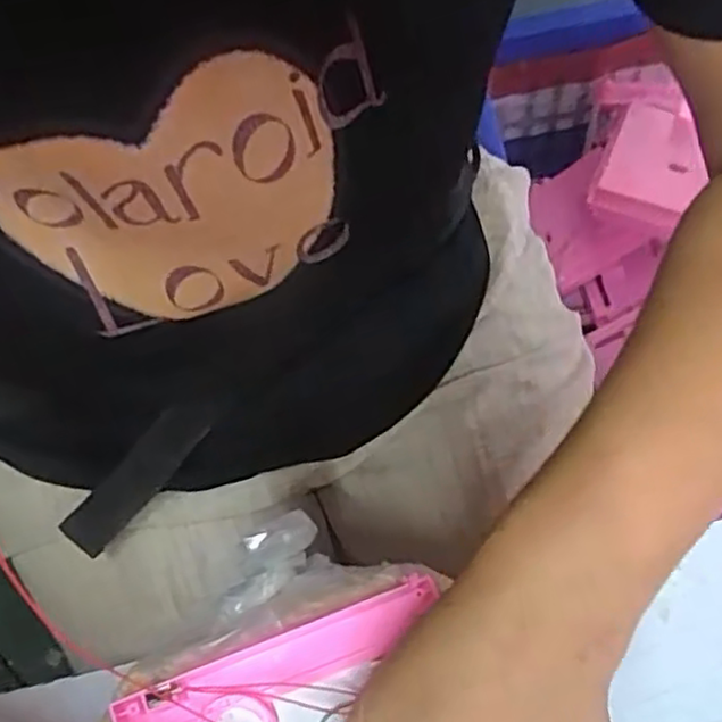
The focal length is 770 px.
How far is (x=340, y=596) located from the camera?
295 mm

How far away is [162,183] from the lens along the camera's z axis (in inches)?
9.16

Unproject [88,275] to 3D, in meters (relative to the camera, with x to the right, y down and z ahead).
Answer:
(-0.085, -0.023, 0.263)

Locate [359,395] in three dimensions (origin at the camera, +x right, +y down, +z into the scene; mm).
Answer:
(0, 21, 407)

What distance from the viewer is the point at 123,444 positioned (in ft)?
1.320

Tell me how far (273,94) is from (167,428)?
202 millimetres

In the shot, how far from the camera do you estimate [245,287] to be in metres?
0.273

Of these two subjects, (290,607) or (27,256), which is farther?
(290,607)

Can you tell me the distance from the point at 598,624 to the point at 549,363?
262 mm

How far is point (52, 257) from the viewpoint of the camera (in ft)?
0.844

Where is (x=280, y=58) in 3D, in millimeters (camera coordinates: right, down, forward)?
(-20, -76, 231)

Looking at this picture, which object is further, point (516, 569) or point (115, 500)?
point (115, 500)

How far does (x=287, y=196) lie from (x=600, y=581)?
0.151 m

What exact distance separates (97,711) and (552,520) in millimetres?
226

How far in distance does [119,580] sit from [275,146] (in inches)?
10.44

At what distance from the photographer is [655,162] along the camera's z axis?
2.542 feet

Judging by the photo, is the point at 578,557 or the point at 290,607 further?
the point at 290,607

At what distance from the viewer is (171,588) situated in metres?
0.400

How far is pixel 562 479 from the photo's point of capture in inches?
9.48

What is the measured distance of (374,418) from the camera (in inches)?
16.63

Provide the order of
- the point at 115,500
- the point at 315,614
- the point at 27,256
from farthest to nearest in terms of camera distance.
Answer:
the point at 115,500 > the point at 315,614 > the point at 27,256

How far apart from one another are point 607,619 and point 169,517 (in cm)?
26.5

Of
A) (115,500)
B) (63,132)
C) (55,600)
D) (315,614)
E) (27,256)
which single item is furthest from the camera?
(55,600)
